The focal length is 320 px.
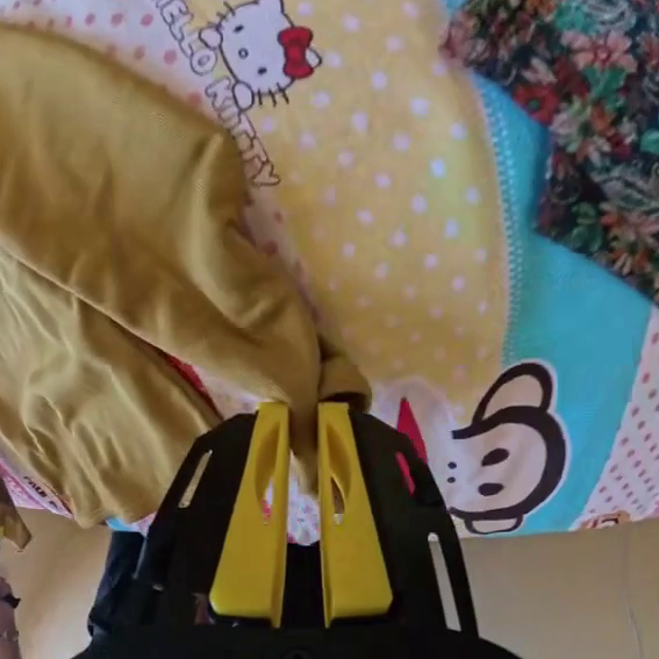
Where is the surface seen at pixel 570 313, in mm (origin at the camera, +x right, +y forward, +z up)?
(164, 193, 21)

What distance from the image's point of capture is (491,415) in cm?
24.2

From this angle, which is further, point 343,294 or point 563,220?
point 343,294

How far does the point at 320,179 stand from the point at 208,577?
0.193m

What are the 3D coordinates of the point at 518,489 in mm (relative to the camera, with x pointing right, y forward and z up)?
(196, 268, -148)

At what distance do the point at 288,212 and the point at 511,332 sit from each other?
166 mm

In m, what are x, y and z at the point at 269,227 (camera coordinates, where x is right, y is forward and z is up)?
(-0.037, 0.204, 0.066)

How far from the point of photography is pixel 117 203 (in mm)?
189

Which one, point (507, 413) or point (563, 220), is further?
point (507, 413)

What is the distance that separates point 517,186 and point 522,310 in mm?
81

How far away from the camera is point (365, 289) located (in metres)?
0.215

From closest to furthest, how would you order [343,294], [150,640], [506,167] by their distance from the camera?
[150,640], [506,167], [343,294]

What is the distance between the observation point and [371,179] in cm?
18.0

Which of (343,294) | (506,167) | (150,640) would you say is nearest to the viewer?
(150,640)

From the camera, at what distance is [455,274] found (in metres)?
0.198

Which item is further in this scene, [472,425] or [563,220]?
[472,425]

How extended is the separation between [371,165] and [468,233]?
0.067 metres

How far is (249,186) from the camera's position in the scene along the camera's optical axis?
0.625 feet

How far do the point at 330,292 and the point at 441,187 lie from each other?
0.312ft

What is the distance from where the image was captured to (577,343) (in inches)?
7.89

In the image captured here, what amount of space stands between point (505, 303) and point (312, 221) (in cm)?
13.3

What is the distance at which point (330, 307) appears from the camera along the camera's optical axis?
0.737ft

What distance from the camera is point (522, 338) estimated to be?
0.209 meters
